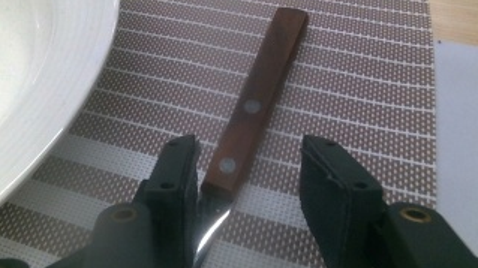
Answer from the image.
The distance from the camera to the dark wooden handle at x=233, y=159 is 9.9 cm.
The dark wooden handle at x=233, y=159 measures 1.2 cm across.
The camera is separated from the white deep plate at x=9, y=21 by 15.7 cm.
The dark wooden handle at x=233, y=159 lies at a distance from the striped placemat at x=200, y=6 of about 10.6 cm.
